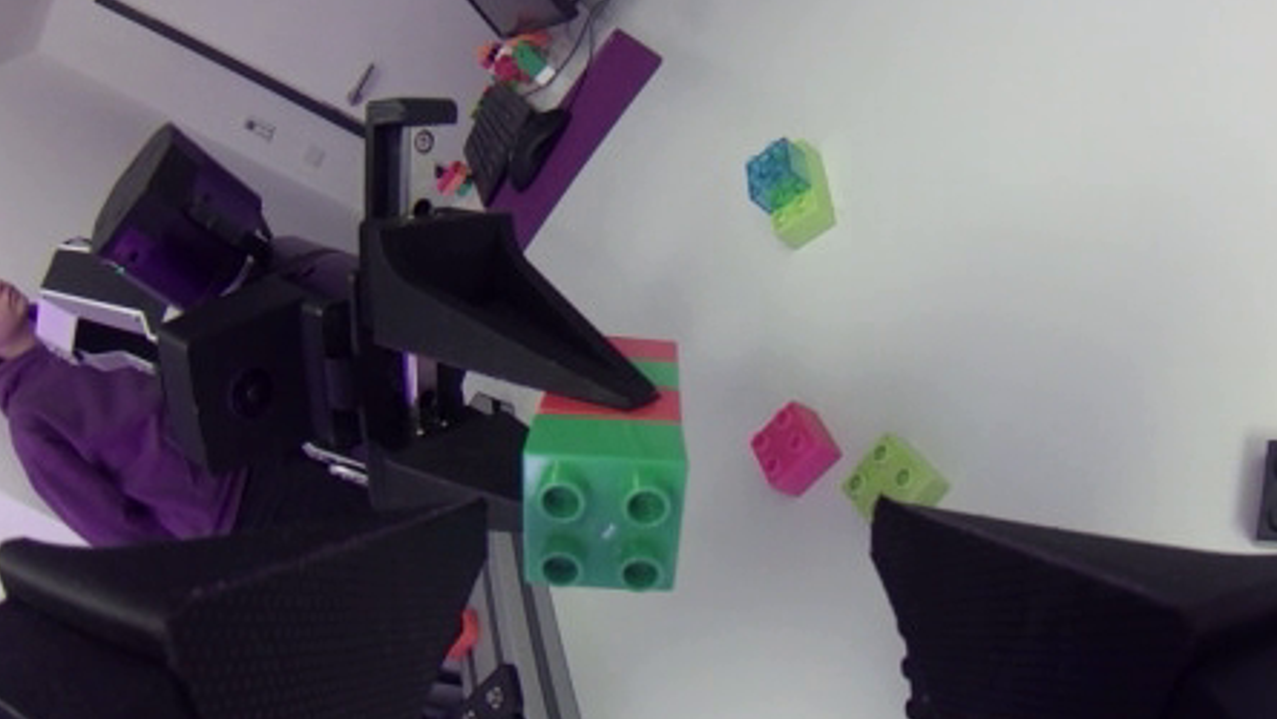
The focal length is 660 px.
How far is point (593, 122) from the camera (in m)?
0.744
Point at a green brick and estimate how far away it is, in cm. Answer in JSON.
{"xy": [602, 464], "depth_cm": 12.0}
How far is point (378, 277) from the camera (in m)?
0.154
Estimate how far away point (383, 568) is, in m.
0.073
